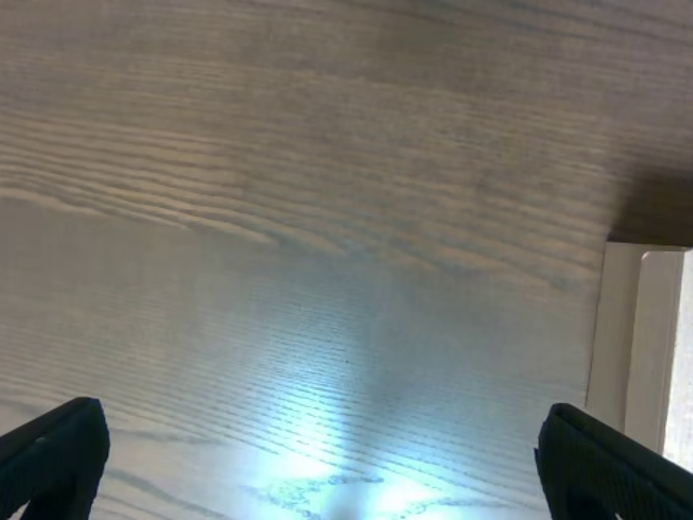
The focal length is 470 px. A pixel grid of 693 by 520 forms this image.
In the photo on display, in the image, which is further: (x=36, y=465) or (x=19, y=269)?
(x=19, y=269)

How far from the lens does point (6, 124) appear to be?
40.6 centimetres

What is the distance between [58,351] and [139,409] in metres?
0.093

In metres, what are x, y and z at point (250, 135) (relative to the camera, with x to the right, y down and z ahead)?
(-0.081, -0.105, 0.389)

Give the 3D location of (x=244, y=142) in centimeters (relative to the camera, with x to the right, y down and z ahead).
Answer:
(-8.6, -9.9, 39.0)

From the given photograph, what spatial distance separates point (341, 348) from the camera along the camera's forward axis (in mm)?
393

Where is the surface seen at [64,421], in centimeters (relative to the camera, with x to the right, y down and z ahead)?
(-5.0, 2.8, 7.9)

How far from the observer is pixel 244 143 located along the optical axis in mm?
390

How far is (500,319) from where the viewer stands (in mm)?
382

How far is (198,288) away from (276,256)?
0.075 metres

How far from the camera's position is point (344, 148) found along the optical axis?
15.10 inches

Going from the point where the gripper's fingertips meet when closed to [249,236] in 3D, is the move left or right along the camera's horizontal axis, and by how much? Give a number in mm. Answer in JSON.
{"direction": "left", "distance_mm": 76}

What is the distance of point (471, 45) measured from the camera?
0.372 meters

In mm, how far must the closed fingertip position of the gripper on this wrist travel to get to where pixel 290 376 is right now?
313

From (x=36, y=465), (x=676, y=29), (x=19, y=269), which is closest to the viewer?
(x=36, y=465)

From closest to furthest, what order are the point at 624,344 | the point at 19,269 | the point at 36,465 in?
the point at 36,465, the point at 624,344, the point at 19,269

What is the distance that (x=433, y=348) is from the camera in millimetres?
387

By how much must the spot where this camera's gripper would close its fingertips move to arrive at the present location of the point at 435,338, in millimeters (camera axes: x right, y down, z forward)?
(78, 30, 292)

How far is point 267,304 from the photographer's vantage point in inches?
15.59

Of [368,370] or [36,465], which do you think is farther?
[368,370]

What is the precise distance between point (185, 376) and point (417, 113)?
0.977 feet

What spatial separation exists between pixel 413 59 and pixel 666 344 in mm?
264

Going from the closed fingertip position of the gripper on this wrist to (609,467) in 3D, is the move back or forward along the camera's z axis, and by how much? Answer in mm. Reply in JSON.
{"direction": "back", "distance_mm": 20}

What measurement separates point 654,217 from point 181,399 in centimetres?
41.4

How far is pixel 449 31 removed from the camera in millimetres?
372

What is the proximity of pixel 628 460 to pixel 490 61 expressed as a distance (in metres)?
0.359

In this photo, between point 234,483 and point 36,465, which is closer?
point 36,465
